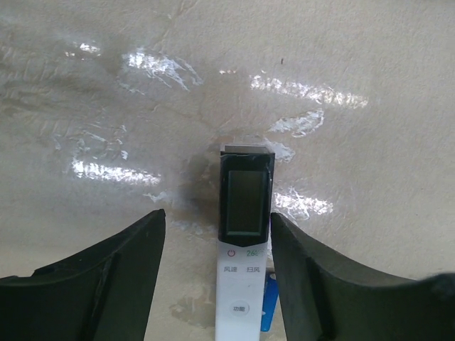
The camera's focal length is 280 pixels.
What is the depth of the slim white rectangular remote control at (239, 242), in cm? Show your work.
Actual span ≈ 2.7 cm
Opposite edges: (218, 242), (266, 244)
Span in pixels = √((266 − 218)² + (244 − 242)²) = 48 px
Distance = focal length × actual span / span in pixels = 280 × 2.7 / 48 = 15.8 cm
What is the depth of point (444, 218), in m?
0.183
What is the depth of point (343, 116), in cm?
16.3
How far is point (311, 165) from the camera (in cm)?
17.1
